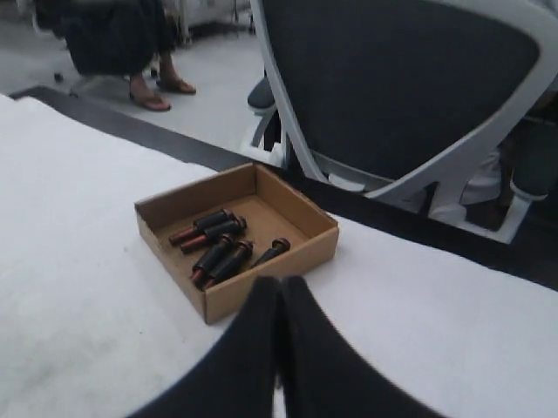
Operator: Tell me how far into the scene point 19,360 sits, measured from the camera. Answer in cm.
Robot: roughly 34.4 centimeters
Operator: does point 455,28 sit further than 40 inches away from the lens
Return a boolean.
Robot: false
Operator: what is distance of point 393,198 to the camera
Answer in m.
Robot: roughly 0.758 meters
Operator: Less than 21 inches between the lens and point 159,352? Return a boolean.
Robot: true
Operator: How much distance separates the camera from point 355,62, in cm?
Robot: roughly 67.1 centimeters
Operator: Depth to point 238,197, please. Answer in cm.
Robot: roughly 51.7 centimeters
